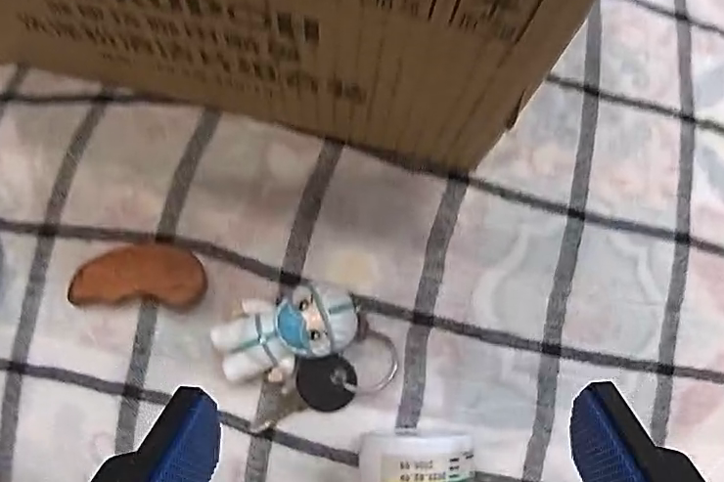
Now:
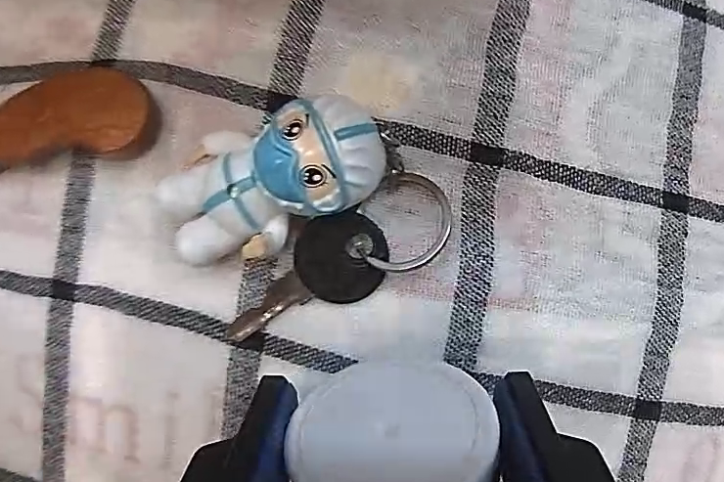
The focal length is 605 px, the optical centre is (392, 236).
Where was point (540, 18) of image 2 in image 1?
[464, 224]
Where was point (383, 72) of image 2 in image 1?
[356, 262]
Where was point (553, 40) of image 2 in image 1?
[472, 240]
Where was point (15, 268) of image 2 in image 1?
[94, 373]
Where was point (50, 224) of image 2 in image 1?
[123, 345]
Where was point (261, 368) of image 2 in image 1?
[271, 451]
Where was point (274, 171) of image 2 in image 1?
[290, 329]
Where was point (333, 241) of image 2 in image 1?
[321, 371]
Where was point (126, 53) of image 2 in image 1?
[181, 232]
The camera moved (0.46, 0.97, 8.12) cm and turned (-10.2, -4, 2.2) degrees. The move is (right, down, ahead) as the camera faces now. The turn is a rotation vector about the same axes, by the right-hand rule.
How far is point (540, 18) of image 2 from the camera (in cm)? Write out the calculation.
In image 1: (464, 224)
Lens distortion: too large to triangulate
Depth by eye ≈ 14.8 cm
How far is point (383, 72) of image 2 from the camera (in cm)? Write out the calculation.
In image 1: (356, 262)
Lens distortion: small
With the camera's turn undone = (356, 262) rotated by (10.2, 4, -2.2) degrees = (397, 154)
Disparity in y = 154 − 72 = 82 px
Pixels from centre = 154 − 236 = -82 px
Depth = (focal length × move down − pixels from centre × move ahead) ÷ disparity = (605 × 0.97 − (-82) × 8.12) ÷ 82 = (586.85 − (-665.84)) ÷ 82 = 1252.69 ÷ 82 = 15.3 cm
